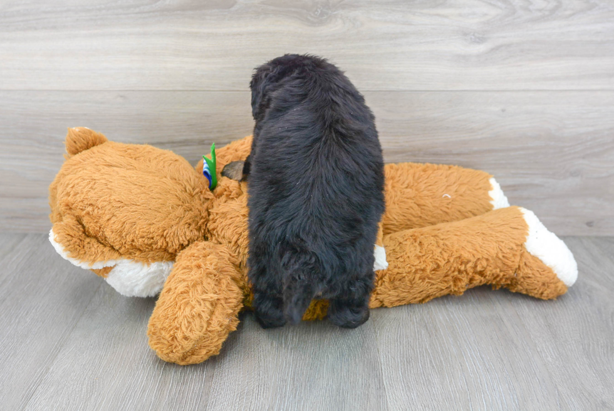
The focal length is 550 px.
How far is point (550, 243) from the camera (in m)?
0.746
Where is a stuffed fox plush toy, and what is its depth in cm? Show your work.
Location: (210, 236)
Endpoints: (52, 229), (571, 255)
Apparent size = √((571 - 52)² + (255 - 229)²) = 520 px
Real size ≈ 67.0 cm
Distance from the camera = focal length · real size / apparent size = 550 · 67.0 / 520 = 70.9 cm
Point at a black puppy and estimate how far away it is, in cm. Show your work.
Location: (312, 192)
Endpoints: (307, 56), (333, 322)
Apparent size = √((333 - 307)² + (322 - 56)²) = 267 px
Real size ≈ 30.1 cm
Distance from the camera = focal length · real size / apparent size = 550 · 30.1 / 267 = 62.0 cm
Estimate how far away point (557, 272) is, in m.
0.743
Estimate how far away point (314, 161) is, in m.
0.615
